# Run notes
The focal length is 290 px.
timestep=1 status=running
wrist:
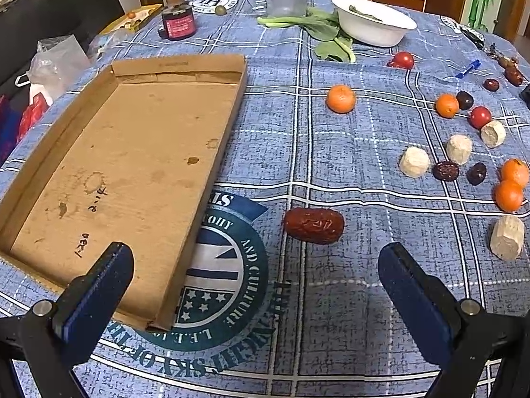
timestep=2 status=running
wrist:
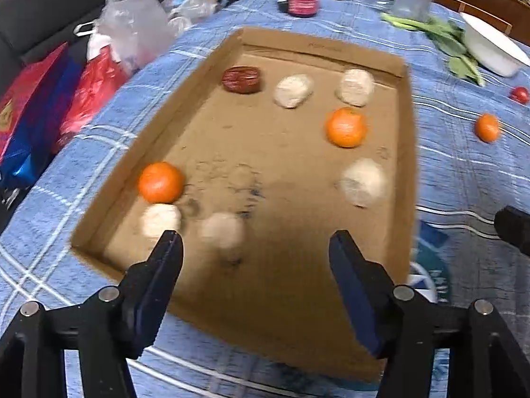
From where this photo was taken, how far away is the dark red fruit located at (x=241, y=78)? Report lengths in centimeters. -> Looks like 28.0cm.
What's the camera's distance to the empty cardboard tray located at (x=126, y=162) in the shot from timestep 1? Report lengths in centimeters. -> Looks like 27.4cm.
